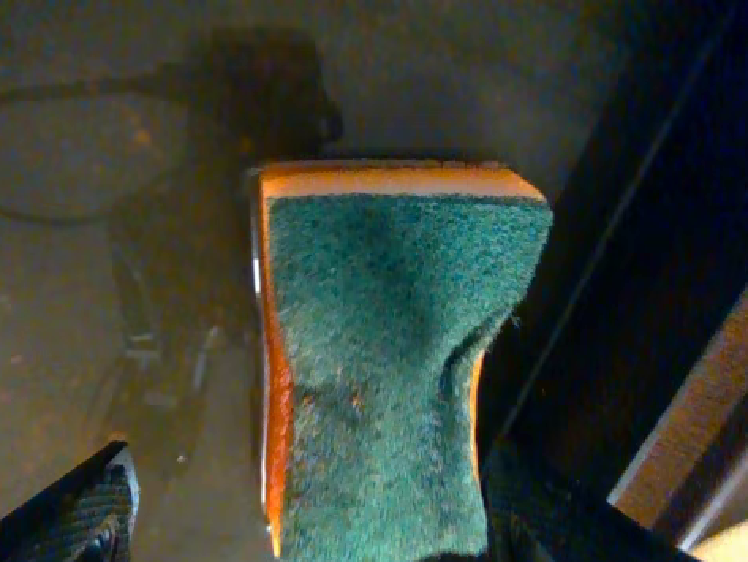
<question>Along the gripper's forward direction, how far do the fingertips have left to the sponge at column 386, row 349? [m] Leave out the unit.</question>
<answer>0.019</answer>
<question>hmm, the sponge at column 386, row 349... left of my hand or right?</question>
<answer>right</answer>
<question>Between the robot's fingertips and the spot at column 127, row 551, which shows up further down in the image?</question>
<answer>the spot at column 127, row 551</answer>
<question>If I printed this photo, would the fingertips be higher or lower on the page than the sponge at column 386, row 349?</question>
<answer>lower</answer>
